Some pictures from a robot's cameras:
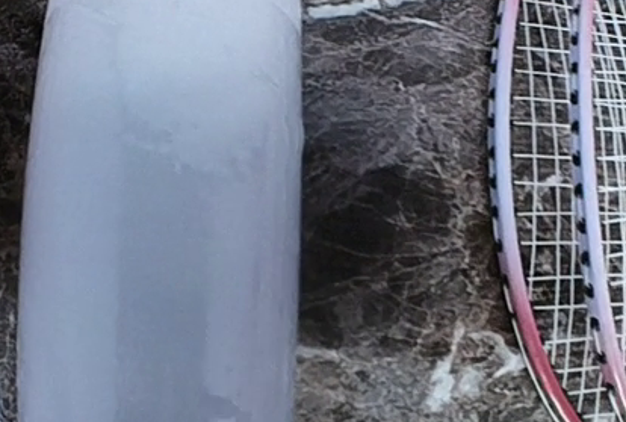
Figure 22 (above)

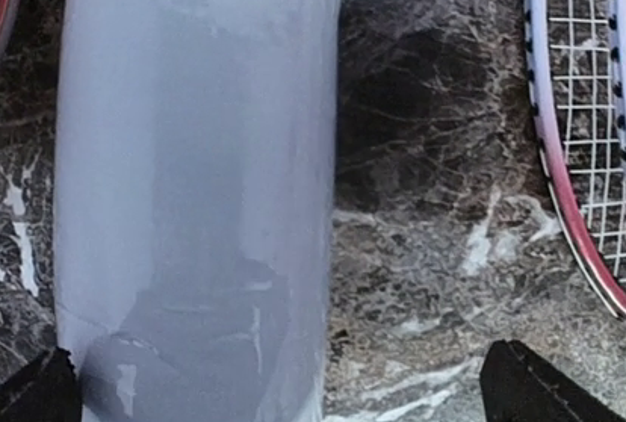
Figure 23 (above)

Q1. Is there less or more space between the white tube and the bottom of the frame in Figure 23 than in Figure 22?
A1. More

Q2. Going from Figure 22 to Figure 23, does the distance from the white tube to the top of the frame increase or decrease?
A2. Decrease

